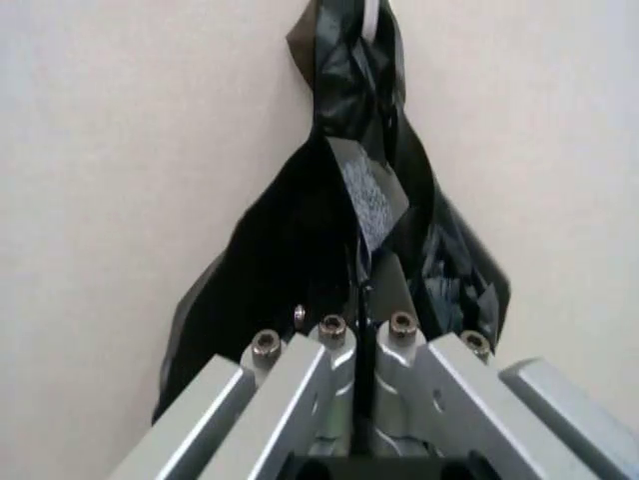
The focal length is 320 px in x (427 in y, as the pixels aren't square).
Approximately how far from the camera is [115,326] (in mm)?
243

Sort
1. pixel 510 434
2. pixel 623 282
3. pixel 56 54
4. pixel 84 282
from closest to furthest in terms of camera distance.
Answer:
pixel 510 434
pixel 56 54
pixel 84 282
pixel 623 282

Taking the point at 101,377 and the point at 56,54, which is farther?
the point at 101,377

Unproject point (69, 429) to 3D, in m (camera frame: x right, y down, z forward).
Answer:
(-0.205, 0.116, 0.269)

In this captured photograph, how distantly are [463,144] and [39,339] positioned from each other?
333mm

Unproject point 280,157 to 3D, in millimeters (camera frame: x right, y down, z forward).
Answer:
(-25, -44, 223)

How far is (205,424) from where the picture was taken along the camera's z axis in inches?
2.77

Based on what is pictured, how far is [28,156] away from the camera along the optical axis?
0.19 m

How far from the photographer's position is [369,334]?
0.10 meters

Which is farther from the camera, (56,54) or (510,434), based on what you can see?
(56,54)

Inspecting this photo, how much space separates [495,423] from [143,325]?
0.25 meters

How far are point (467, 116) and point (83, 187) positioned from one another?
0.872ft

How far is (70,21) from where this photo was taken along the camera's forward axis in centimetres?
17.5

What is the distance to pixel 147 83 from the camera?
0.19 m

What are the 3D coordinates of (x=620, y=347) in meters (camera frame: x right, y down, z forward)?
(0.347, 0.088, 0.366)

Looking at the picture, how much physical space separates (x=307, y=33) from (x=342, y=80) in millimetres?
37

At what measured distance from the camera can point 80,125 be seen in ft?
0.63

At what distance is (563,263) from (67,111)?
1.332 ft

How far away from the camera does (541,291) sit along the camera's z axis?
314 millimetres

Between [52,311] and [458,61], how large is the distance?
0.32m

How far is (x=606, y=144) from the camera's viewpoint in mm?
266

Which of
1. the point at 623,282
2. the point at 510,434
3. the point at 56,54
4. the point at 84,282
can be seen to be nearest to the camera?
the point at 510,434
